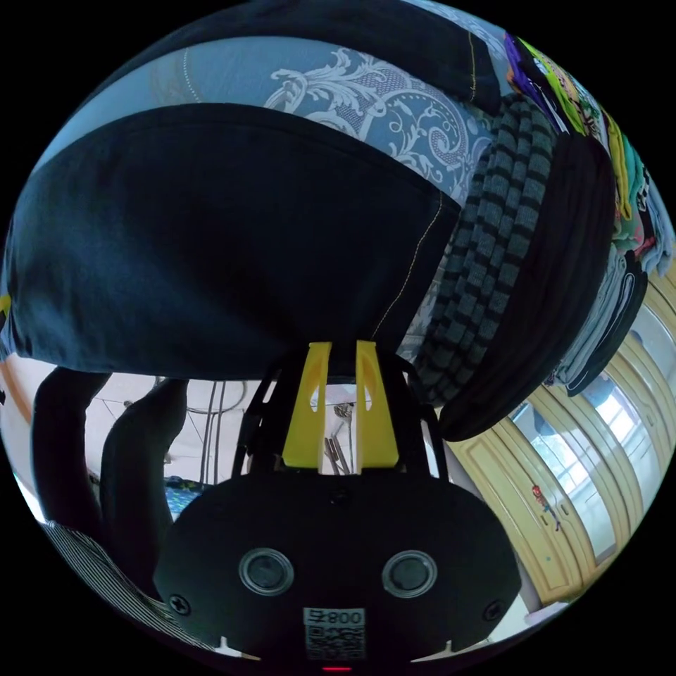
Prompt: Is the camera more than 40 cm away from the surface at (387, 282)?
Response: nope

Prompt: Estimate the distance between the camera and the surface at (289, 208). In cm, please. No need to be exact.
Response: 12 cm

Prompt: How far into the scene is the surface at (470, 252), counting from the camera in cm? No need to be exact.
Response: 17 cm

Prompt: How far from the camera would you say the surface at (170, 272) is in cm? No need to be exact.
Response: 11 cm

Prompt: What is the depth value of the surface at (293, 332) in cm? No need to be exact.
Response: 19 cm

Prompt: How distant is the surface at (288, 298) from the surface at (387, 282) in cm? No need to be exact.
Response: 10 cm

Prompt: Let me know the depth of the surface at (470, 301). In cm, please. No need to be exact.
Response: 17 cm

